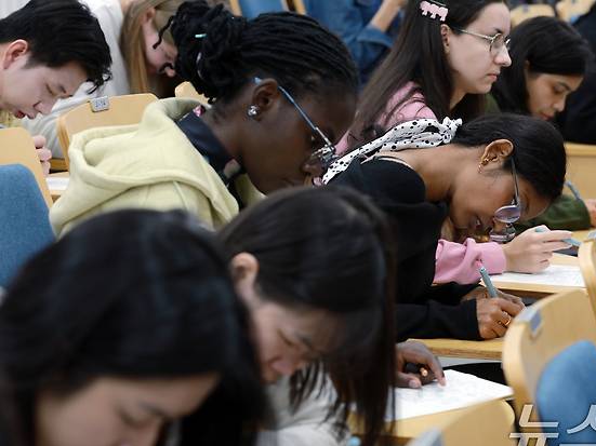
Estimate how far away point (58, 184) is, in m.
5.375
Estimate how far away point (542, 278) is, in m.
4.803
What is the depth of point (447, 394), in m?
3.367
